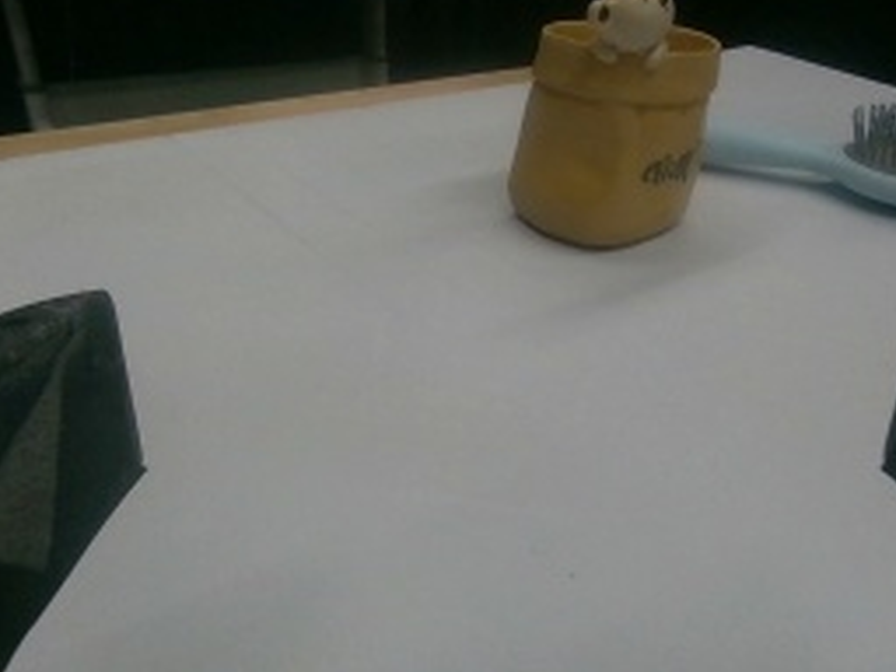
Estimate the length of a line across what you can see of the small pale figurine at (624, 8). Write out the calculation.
Actual size: about 2.9 cm
Edges: (589, 3), (672, 16)
Apparent size = sqrt((672 - 589)^2 + (16 - 3)^2) = 84 px
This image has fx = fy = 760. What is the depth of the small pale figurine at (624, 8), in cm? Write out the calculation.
Distance from the camera = focal length * actual size / apparent size = 760 * 2.9 / 84 = 26.2 cm
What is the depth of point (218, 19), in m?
1.599
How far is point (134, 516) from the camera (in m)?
0.180
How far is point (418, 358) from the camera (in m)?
0.243
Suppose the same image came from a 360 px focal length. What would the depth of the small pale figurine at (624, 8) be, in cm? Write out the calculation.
Distance from the camera = focal length * actual size / apparent size = 360 * 2.9 / 84 = 12.4 cm
